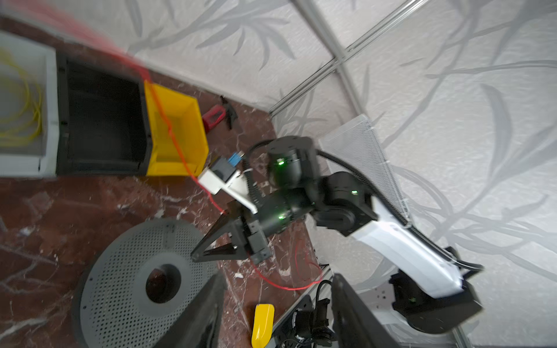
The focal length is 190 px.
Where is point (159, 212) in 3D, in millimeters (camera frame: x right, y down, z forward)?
(-252, 78, 417)

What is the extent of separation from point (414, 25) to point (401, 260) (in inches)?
29.72

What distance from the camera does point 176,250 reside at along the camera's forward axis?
35.3 cm

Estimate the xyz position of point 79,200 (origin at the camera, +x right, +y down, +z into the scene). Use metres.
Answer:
(-0.333, 0.043, 0.328)

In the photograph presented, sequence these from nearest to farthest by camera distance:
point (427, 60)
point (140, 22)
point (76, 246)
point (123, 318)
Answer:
point (123, 318)
point (76, 246)
point (140, 22)
point (427, 60)

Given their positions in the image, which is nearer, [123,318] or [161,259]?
[123,318]

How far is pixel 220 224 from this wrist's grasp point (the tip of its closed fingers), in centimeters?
21.3

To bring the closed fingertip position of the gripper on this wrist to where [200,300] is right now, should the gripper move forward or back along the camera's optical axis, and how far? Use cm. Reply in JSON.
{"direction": "back", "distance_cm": 1.9}

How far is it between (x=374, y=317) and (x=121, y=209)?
17.53 inches

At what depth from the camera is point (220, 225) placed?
285 millimetres

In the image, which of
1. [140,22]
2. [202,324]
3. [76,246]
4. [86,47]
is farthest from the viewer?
[140,22]

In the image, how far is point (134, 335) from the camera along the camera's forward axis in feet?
0.893

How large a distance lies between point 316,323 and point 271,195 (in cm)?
40.6

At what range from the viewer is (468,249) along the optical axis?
60.4 cm

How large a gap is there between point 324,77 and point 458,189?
2.030 ft

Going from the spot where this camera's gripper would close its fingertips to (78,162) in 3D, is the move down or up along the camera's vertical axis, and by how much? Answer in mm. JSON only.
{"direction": "up", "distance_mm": 67}

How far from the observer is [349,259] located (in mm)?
820

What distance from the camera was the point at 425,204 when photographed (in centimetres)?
66.4

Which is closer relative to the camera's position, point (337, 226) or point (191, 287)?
point (337, 226)

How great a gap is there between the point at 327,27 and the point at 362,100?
0.284 metres

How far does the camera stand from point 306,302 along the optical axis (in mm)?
659

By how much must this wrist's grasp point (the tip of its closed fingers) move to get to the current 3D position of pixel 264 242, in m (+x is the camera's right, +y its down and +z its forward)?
(-0.017, 0.038, 0.174)

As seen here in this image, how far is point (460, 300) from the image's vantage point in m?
0.287

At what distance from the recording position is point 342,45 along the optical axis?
29.60 inches

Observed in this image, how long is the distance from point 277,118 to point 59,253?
87.4 cm

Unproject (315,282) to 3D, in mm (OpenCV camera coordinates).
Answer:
(144, 386, 741)
